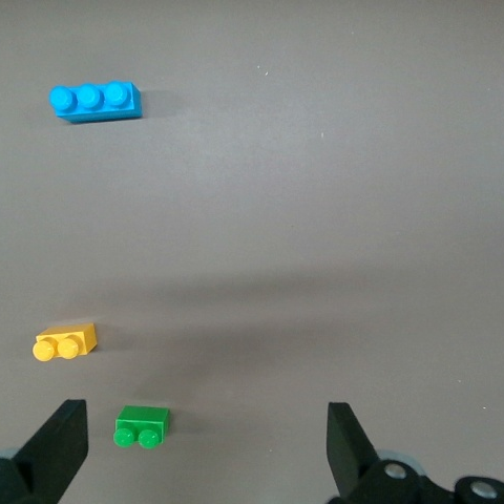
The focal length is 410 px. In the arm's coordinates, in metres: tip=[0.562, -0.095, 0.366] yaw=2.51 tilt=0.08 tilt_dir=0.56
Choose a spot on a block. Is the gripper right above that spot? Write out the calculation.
Block: at (113, 100)
Spot straight below the gripper: (236, 256)
Gap right in the image: about -0.134 m
Gap up in the image: about 0.190 m
Image right, in the arm's axes = (cos(yaw), sin(yaw)) = (cos(2.51), sin(2.51)) = (-0.807, 0.590)
Image up, in the arm's axes = (-sin(yaw), cos(yaw)) = (-0.590, -0.807)
Move = gap right * image right + gap up * image up = -0.134 * (-0.807, 0.590) + 0.190 * (-0.590, -0.807) = (-0.004, -0.232) m
Goal = tip + move = (0.562, -0.095) + (-0.004, -0.232) = (0.558, -0.327) m
Length of the move = sqrt((-0.004)^2 + (-0.232)^2) = 0.232 m
Lined up (within 0.02 m)? 0.232 >= 0.02, so no
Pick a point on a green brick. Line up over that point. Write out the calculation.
Green brick: at (144, 424)
Spot straight below the gripper: (236, 256)
Gap right in the image: about -0.123 m
Gap up in the image: about -0.211 m
Image right, in the arm's axes = (cos(yaw), sin(yaw)) = (cos(2.51), sin(2.51)) = (-0.807, 0.590)
Image up, in the arm's axes = (-sin(yaw), cos(yaw)) = (-0.590, -0.807)
Move = gap right * image right + gap up * image up = -0.123 * (-0.807, 0.590) + (-0.211) * (-0.590, -0.807) = (0.224, 0.098) m
Goal = tip + move = (0.562, -0.095) + (0.224, 0.098) = (0.786, 0.003) m
Length of the move = sqrt(0.224^2 + 0.098^2) = 0.244 m
Lined up before the move (within 0.02 m)? 0.244 >= 0.02, so no
